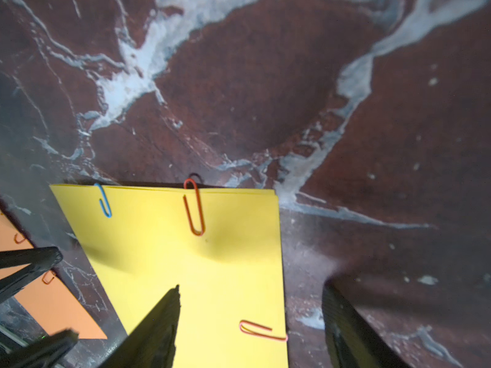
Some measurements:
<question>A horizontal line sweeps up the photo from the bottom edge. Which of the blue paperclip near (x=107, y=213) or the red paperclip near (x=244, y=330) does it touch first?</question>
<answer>the red paperclip</answer>
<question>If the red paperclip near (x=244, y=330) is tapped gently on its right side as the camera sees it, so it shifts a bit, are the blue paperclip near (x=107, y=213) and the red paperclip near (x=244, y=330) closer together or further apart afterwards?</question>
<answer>closer together</answer>
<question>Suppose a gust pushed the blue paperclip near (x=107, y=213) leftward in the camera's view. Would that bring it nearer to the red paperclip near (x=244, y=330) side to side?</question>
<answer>no</answer>
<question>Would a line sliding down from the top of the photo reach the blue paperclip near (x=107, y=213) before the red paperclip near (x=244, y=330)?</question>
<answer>yes</answer>
